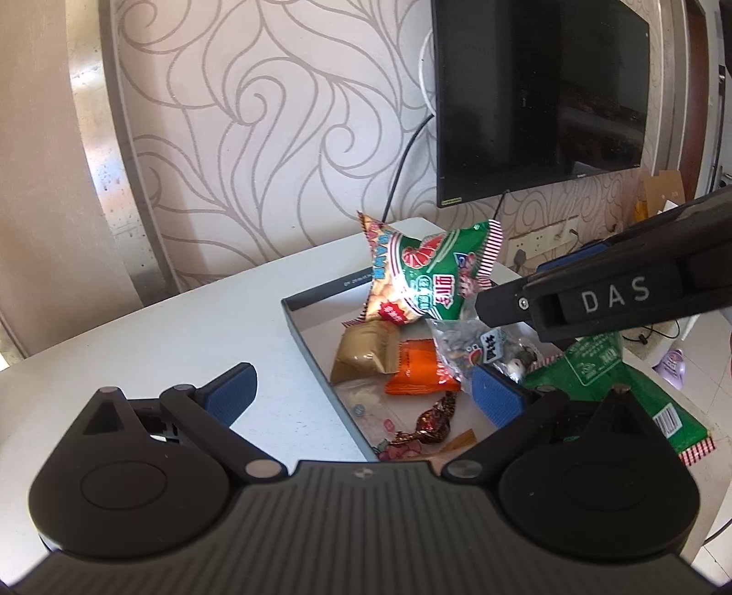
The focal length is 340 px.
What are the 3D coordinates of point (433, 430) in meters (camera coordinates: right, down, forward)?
(0.043, 0.090, 0.200)

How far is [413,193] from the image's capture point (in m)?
0.617

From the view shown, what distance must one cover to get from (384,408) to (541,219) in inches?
31.79

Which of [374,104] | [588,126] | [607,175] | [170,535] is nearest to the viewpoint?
[170,535]

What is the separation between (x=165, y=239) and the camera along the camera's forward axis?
45.8 centimetres

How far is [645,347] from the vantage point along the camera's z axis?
67.6 cm

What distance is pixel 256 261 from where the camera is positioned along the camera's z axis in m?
0.550

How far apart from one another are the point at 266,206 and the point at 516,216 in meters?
0.593

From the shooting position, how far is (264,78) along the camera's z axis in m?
0.407

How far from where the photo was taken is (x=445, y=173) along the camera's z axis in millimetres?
524

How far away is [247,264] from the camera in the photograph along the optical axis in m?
0.545

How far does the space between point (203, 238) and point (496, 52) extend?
0.565 metres

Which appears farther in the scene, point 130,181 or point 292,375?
point 130,181

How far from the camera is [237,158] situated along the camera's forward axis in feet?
1.483

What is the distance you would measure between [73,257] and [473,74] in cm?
66.1

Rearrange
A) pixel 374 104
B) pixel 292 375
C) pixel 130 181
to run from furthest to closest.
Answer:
pixel 374 104 > pixel 130 181 > pixel 292 375

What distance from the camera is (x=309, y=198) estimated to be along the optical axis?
53.7cm

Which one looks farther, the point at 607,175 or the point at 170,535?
the point at 607,175

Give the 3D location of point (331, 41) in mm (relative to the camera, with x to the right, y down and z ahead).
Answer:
(-51, -369, 414)

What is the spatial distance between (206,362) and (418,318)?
203mm

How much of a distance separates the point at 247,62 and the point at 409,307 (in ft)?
1.322

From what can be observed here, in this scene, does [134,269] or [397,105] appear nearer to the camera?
[134,269]

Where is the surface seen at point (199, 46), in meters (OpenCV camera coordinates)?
(-0.227, -0.329, 0.339)
